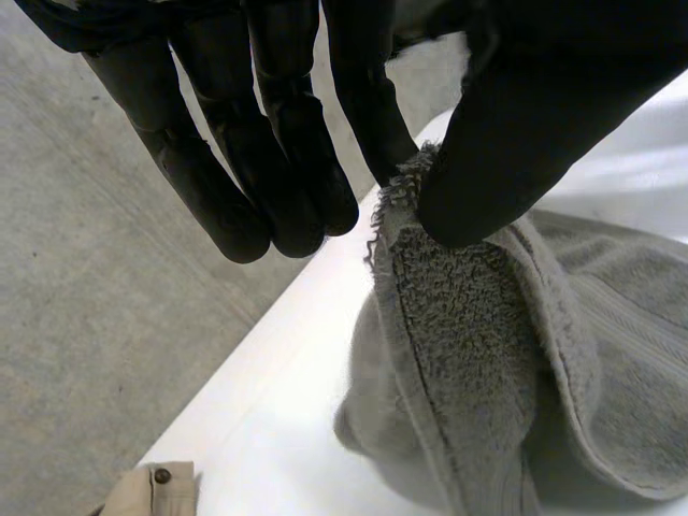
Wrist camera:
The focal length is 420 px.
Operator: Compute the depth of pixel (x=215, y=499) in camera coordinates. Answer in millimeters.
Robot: 472 mm, roughly.
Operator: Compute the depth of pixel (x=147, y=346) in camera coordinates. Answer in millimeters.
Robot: 659 mm, roughly.
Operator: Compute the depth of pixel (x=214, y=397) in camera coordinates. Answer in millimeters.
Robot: 655 mm, roughly.
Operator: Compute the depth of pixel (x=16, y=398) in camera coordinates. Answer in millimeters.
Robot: 563 mm, roughly.
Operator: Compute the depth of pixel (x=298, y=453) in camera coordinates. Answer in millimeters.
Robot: 449 mm, roughly.
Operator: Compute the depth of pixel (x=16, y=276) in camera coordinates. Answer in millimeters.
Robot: 558 mm, roughly.
